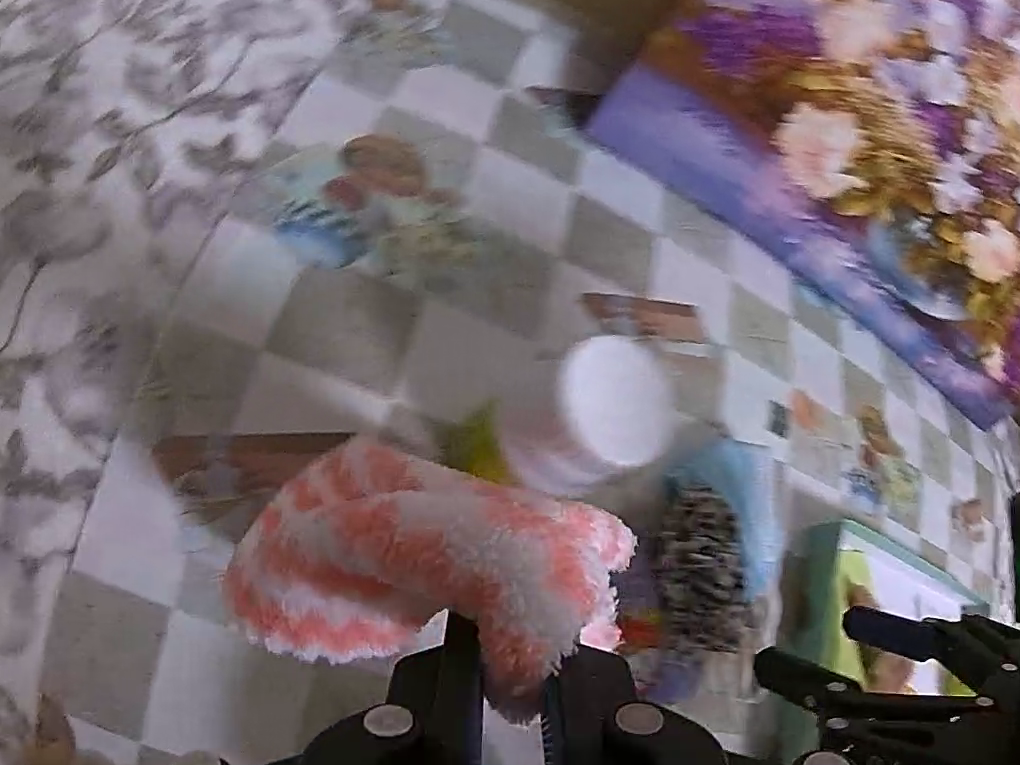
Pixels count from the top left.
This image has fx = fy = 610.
Q: In a left-right mirrored copy of this photo, which side shows the flower painting, right or left?
A: Left
Q: Rotate the picture 90 degrees clockwise: which edge, bottom or top, is the flower painting now closer to?
A: Bottom
